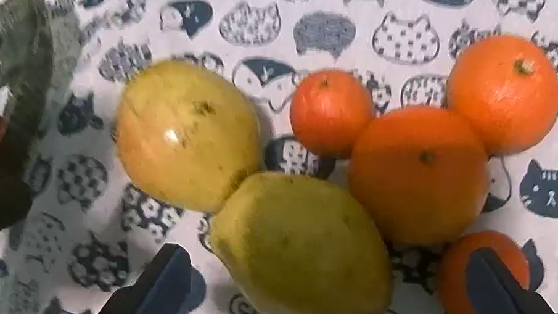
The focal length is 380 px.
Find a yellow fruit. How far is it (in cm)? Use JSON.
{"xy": [296, 242], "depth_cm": 13.5}
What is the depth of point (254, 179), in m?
0.153
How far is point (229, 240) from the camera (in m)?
0.142
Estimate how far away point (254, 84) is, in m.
0.228
